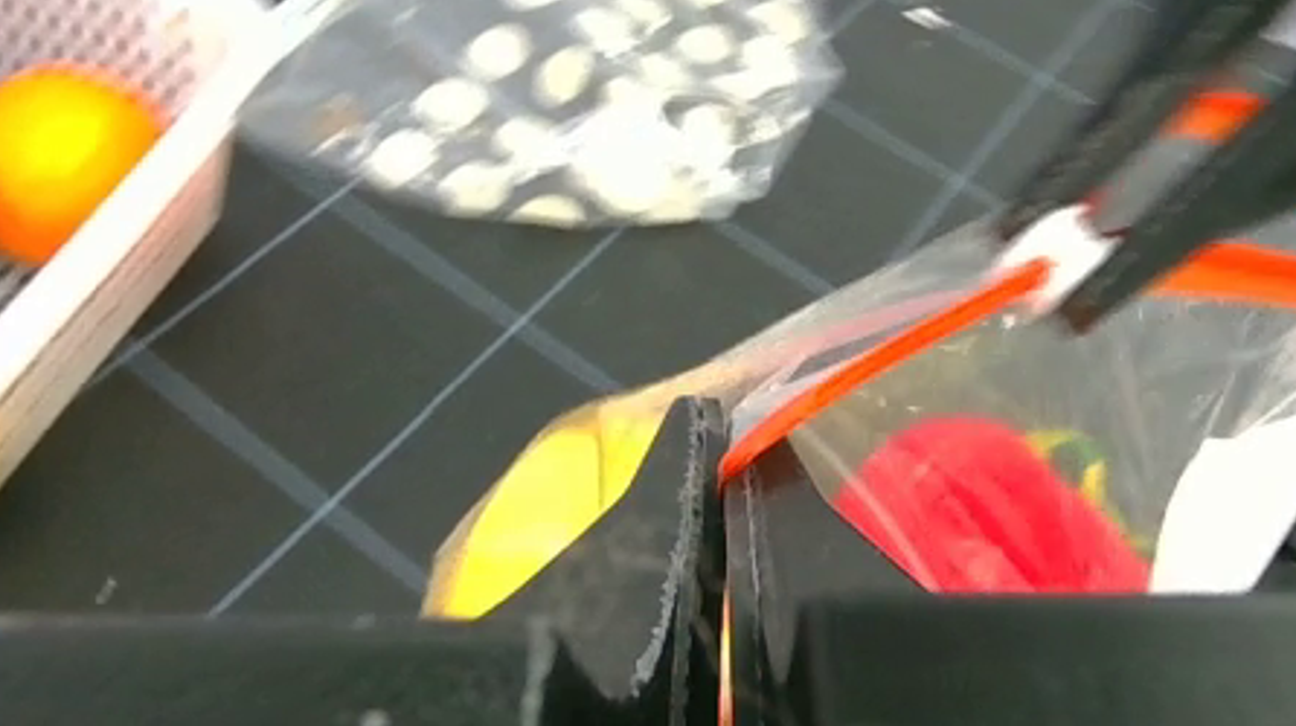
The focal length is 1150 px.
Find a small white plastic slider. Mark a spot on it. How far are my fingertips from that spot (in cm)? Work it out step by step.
Where the fingertips would meet: pixel (724, 436), depth ≈ 14.9 cm
Small white plastic slider: pixel (1059, 239), depth ≈ 15.9 cm
Ahead = object depth − fingertip depth = 15.9 − 14.9 = 1.0 cm
Right of the fingertips ≈ 4.6 cm
Down from the fingertips ≈ -2.6 cm
Straight-line distance = √(ahead² + right² + down²) = √(1.0² + 4.6² + (-2.6)²) = 5.4 cm
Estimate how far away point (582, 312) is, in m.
0.495
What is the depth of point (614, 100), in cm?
55.0
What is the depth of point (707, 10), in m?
0.609
